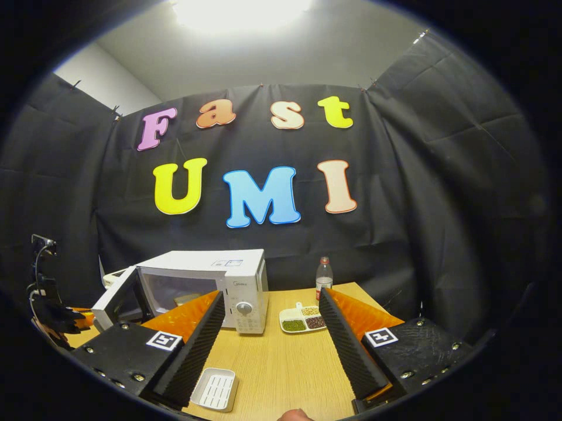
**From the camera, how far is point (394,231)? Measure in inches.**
About 30.8 in.

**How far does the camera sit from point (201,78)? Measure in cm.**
About 159.2 cm.

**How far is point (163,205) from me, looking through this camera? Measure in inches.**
About 31.9 in.

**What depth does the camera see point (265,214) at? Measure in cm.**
About 83.7 cm.

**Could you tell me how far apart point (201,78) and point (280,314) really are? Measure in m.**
About 2.652 m.

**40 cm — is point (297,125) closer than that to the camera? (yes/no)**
No.

